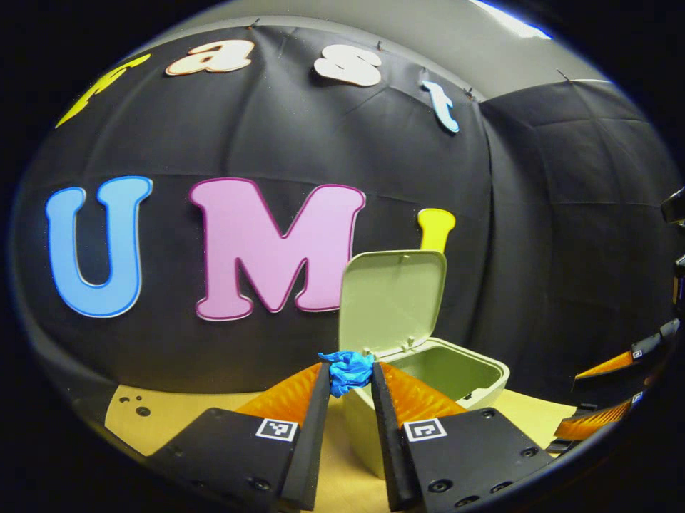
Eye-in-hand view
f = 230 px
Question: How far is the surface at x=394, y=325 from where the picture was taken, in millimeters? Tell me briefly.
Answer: 337 mm from the camera.

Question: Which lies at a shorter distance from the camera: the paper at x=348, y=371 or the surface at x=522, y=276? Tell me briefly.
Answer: The paper at x=348, y=371, it seems.

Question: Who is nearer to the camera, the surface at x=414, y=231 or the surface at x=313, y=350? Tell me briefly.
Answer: The surface at x=313, y=350 is closer to the camera.

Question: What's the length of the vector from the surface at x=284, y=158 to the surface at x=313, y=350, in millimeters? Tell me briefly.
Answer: That's roughly 482 mm.

